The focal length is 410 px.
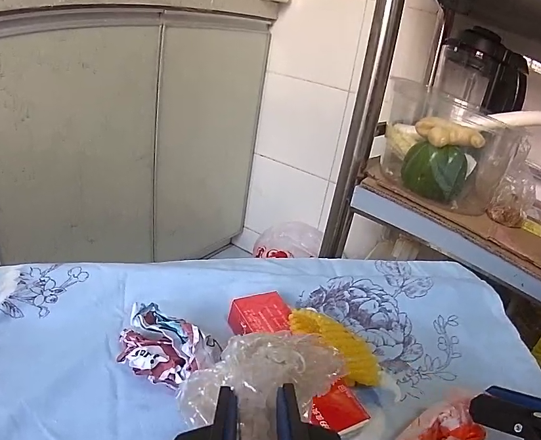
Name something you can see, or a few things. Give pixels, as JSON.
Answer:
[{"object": "crumpled clear plastic wrap", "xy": [260, 370]}]

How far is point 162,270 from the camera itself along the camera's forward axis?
1.164 feet

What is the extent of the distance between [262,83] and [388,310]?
88.3 centimetres

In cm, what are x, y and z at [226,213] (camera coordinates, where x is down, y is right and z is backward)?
(-2.2, -13.2, -120.9)

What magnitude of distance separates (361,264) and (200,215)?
75.6cm

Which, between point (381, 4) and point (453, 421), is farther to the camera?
point (381, 4)

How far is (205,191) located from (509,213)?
0.765 metres

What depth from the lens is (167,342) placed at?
24.6cm

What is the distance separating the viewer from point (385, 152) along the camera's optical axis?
23.62 inches

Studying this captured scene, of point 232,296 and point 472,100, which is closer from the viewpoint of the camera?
point 232,296

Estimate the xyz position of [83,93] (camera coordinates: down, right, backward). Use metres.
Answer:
(-0.247, -0.337, -0.670)

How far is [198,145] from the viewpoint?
99.1 centimetres

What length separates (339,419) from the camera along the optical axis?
0.232 meters

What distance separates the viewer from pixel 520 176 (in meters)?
0.577

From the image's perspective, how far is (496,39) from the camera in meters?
0.626

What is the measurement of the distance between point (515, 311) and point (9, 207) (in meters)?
1.031

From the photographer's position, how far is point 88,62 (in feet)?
2.133

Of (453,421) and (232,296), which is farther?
(232,296)
